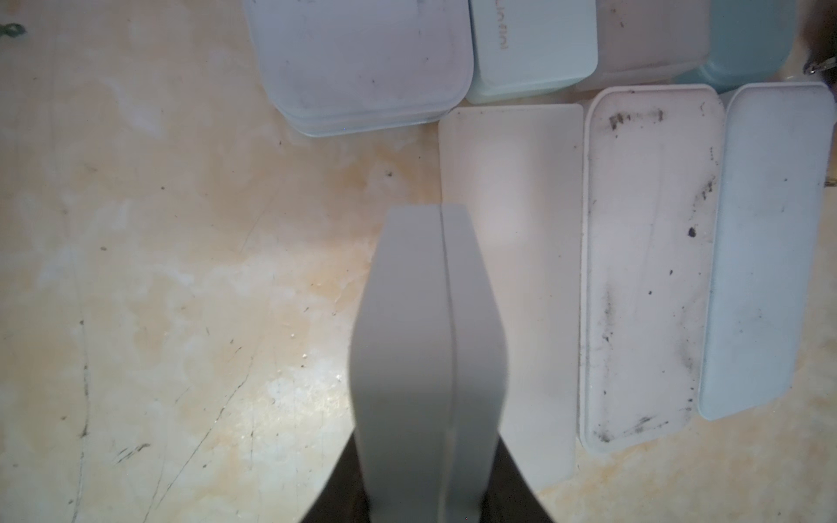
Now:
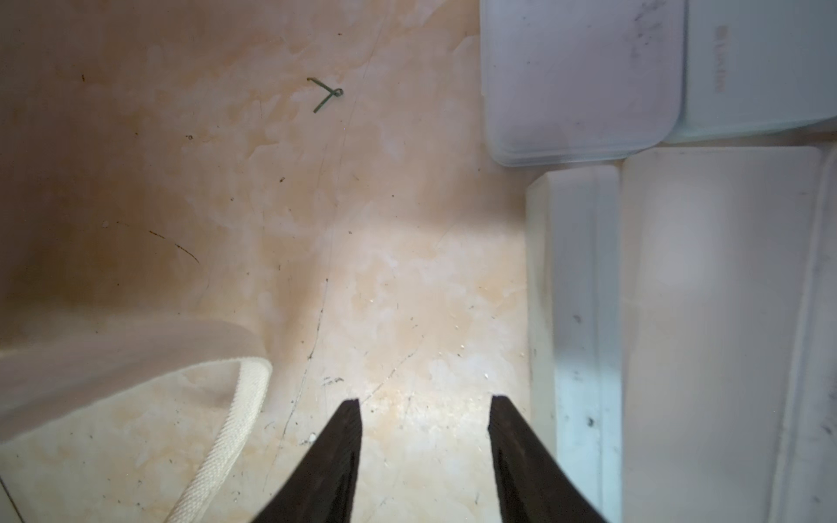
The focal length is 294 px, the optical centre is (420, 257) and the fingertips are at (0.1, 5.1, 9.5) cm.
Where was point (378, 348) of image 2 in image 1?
[192, 389]
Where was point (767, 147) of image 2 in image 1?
[547, 105]
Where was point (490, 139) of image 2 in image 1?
[274, 103]
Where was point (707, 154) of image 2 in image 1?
[502, 112]
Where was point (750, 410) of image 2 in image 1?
[559, 338]
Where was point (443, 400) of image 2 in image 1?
[294, 421]
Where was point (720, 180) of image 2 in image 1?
[516, 138]
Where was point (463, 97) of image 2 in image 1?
[238, 46]
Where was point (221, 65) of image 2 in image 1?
out of view
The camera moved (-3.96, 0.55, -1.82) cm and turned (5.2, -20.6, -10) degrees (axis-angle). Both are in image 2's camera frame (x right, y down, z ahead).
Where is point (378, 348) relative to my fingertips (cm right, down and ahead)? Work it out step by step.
In image 1: (192, 389)
Lens distortion: small
With the camera's turn undone = (192, 389) rotated by (-5.2, 20.6, 10) degrees = (307, 366)
Shift in x = 307 - 378 = -71 px
Pixels from centre = 307 - 420 = -113 px
Depth = (focal length · move right - pixels from centre · move ahead) / shift = (294 · (-3.96) - (-113) · (-1.82)) / (-71) = (-1164.24 - 205.66) / (-71) = -1369.9 / (-71) = 19.3 cm
Right of the camera ≈ -2.8 cm
Down from the camera ≈ 5.6 cm
From the fingertips = (right, down, depth) - fingertips = (-2.8, 5.6, 19.3) - (0.1, 5.1, 9.5) = (-2.9, 0.5, 9.8) cm
Is that point where the fingertips would close? no
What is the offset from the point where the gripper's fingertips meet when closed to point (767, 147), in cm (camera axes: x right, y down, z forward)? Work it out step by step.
In image 1: (547, 105)
Lens distortion: small
With the camera's turn undone = (547, 105) rotated by (-5.2, 20.6, 10) degrees = (724, 140)
Shift in x = 724 - 767 = -43 px
Pixels from centre = 724 - 420 = 304 px
Depth = (focal length · move right - pixels from centre · move ahead) / shift = (294 · (-3.96) - 304 · (-1.82)) / (-43) = (-1164.24 - (-553.28)) / (-43) = -610.96 / (-43) = 14.2 cm
Right of the camera ≈ 16.8 cm
Down from the camera ≈ -4.9 cm
From the fingertips = (right, down, depth) - fingertips = (16.8, -4.9, 14.2) - (0.1, 5.1, 9.5) = (16.7, -10.0, 4.7) cm
Is that point where the fingertips would close? no
